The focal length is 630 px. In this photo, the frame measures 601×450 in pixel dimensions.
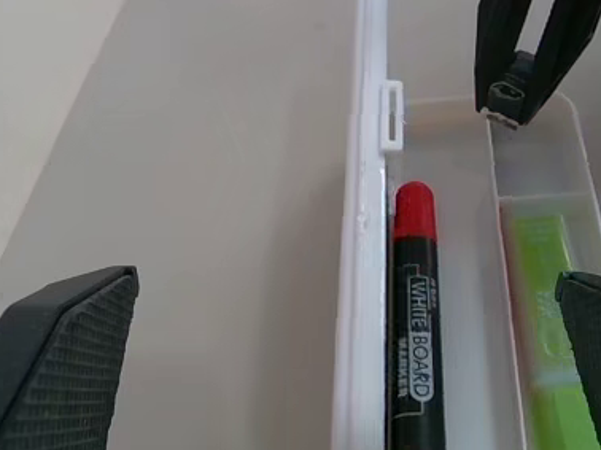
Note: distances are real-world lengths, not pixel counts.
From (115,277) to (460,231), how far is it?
18.9cm

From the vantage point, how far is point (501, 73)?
24.4 centimetres

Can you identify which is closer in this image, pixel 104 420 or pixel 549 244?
pixel 104 420

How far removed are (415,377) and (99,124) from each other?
0.772ft

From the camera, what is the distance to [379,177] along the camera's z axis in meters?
0.145

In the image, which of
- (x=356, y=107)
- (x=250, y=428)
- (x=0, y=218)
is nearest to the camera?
(x=356, y=107)

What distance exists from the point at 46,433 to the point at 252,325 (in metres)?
0.187

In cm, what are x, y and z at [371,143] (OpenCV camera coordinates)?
(1.7, -1.9, 15.0)

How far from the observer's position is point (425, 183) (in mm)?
277

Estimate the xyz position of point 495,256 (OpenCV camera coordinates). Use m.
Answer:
(0.078, 0.013, 0.249)

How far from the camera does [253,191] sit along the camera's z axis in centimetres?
29.4

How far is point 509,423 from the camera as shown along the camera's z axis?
211 mm

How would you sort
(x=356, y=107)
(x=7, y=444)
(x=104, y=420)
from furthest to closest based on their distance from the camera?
(x=356, y=107) > (x=104, y=420) > (x=7, y=444)

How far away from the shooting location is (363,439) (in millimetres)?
113

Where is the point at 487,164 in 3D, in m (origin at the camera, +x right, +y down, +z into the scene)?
(0.082, -0.026, 0.275)

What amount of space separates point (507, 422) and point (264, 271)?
113 millimetres

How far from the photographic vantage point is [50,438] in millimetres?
67

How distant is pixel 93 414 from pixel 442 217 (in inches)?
8.13

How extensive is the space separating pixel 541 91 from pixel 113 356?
199 millimetres

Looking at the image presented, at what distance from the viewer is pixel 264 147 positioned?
12.15 inches

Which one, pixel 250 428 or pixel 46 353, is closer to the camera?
pixel 46 353

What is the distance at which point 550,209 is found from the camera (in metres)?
0.255
